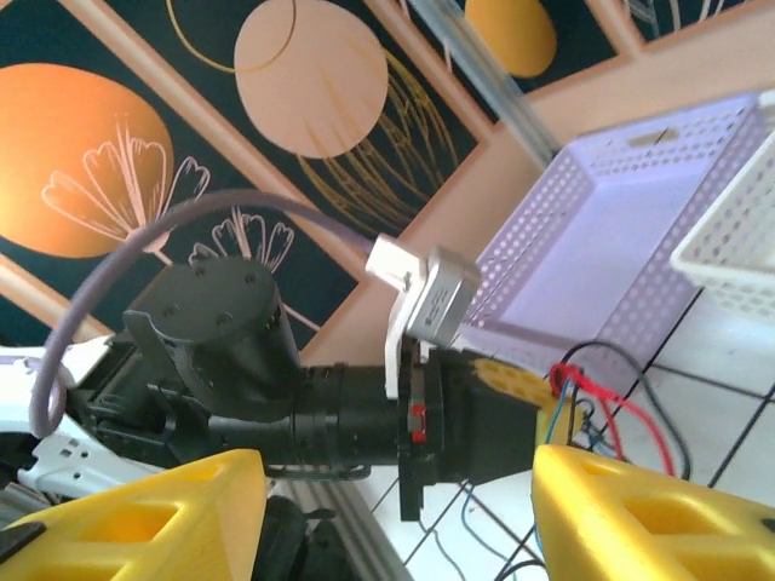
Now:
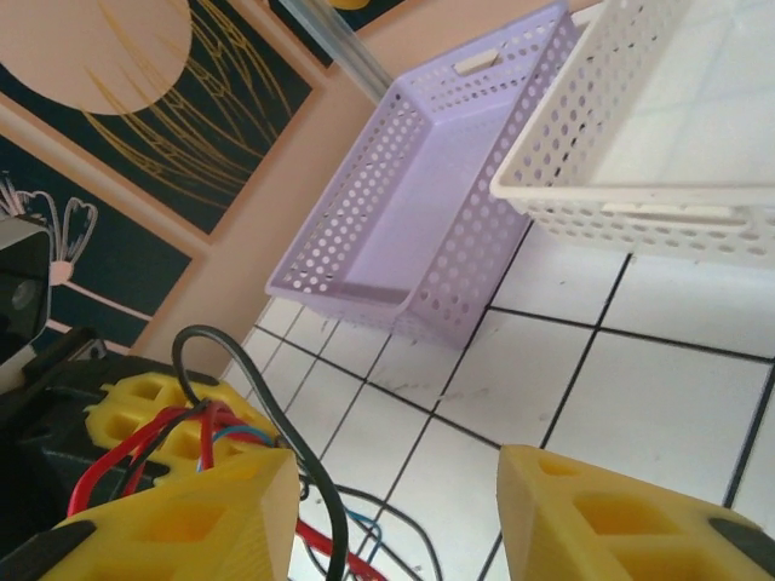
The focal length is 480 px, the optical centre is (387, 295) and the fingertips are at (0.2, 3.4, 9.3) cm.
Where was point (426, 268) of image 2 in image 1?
[603, 323]
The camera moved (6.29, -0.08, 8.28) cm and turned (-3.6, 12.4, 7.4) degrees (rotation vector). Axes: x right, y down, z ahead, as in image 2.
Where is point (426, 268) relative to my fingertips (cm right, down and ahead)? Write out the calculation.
In image 1: (603, 323)
Lens distortion: small
Corrected for the turn = (603, 323) rotated by (3.6, -12.4, -7.4) degrees = (488, 272)
Disparity in x = 488 - 426 = 62 px
Pixels from centre = 488 - 387 = 101 px
Depth = (focal length × move right - pixels from centre × move ahead) / disparity = (480 × 6.29 - 101 × 8.28) / 62 = (3019.2 - 836.28) / 62 = 2182.92 / 62 = 35.2 cm
Right of the camera = (x - centre x) × depth / focal length = (426 - 387) × 35.2 / 480 = 2.9 cm
Down from the camera = (y - centre y) × depth / focal length = (268 - 295) × 35.2 / 480 = -2.0 cm
Offset = (right, down, depth) - fingertips = (2.9, -2.0, 35.2) - (0.2, 3.4, 9.3) = (2.7, -5.4, 25.9) cm
Between the fingers? no
